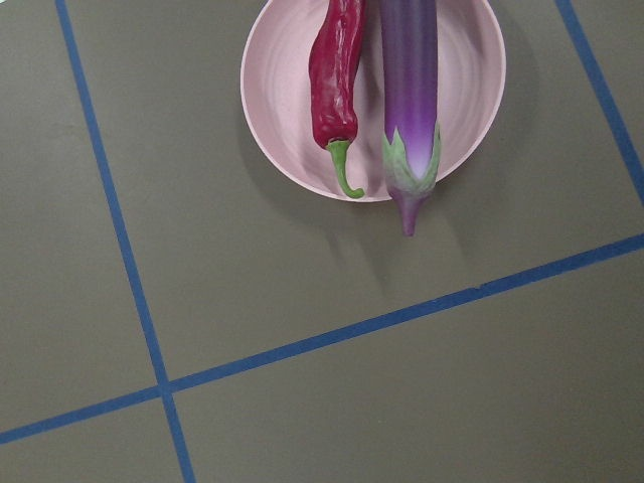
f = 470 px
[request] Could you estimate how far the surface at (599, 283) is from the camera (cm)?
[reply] 33.9 centimeters
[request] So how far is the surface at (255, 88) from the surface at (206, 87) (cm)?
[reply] 5.8 centimeters
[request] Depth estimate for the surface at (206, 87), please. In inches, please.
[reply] 16.0 inches
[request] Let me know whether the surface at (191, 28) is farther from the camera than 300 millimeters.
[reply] yes
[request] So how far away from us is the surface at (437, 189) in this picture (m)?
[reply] 0.365 meters
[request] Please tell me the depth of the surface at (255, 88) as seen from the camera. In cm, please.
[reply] 37.4 centimeters
